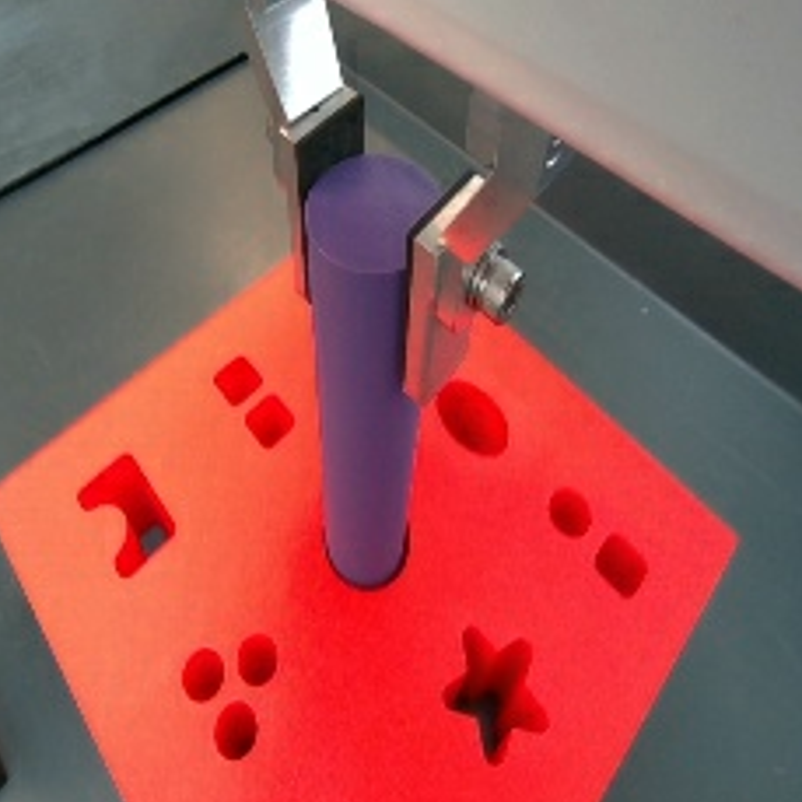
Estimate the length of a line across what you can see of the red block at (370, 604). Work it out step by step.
True size ~ 22.9 cm
Opposite edges: (124, 798), (606, 420)
Size in the image = sqrt((606 - 124)**2 + (798 - 420)**2) = 613 px
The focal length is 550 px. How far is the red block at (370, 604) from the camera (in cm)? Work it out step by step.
Distance = focal length * true size / size in the image = 550 * 22.9 / 613 = 20.5 cm
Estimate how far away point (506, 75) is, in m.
0.076
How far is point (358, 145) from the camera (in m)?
0.139
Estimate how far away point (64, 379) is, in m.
0.324
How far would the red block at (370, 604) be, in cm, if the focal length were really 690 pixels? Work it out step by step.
Distance = focal length * true size / size in the image = 690 * 22.9 / 613 = 25.8 cm
